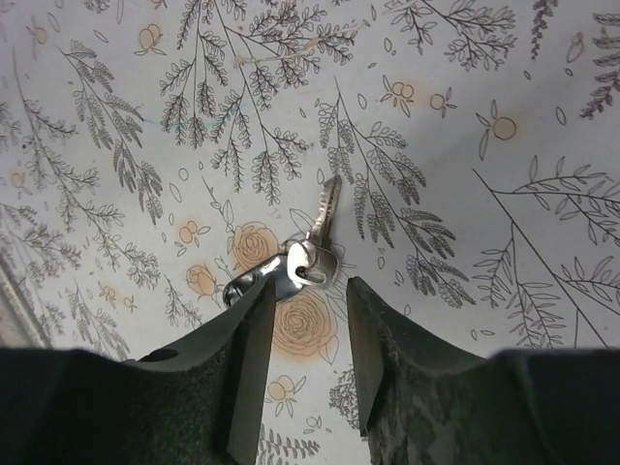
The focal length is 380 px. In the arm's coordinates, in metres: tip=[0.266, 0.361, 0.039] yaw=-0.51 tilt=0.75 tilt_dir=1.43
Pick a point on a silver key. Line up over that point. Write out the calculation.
Silver key: at (313, 265)
Going straight down, the gripper lands at: (333, 265)
Error right in the image ≈ -0.009 m
Error up in the image ≈ 0.000 m
Image right, in the arm's axes = (cos(yaw), sin(yaw)) = (cos(-0.51), sin(-0.51)) = (0.873, -0.488)
Image up, in the arm's axes = (-sin(yaw), cos(yaw)) = (0.488, 0.873)
Move = error right * image right + error up * image up = -0.009 * (0.873, -0.488) + 0.000 * (0.488, 0.873) = (-0.008, 0.004) m
Target = tip + move = (0.266, 0.361) + (-0.008, 0.004) = (0.258, 0.365) m
Length of the move = sqrt((-0.008)^2 + 0.004^2) = 0.009 m
Lined up to begin with (within 0.02 m)? 0.009 < 0.02, so yes
